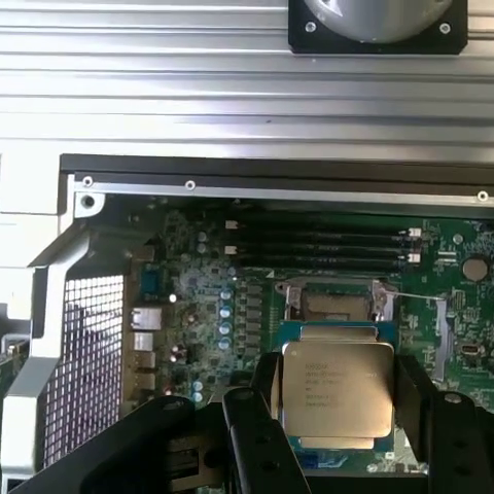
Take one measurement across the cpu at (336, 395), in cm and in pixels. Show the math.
Physical size: about 4.1 cm
Endpoints: (336, 449), (337, 325)
Size in pixels = sqrt((337 - 336)^2 + (449 - 325)^2) = 124 px
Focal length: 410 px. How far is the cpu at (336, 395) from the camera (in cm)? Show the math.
Depth = focal length * physical size / size in pixels = 410 * 4.1 / 124 = 13.6 cm
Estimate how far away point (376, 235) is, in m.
0.34
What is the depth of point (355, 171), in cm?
19.2
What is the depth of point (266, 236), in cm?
33.8
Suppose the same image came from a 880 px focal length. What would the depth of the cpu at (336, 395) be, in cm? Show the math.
Depth = focal length * physical size / size in pixels = 880 * 4.1 / 124 = 29.1 cm
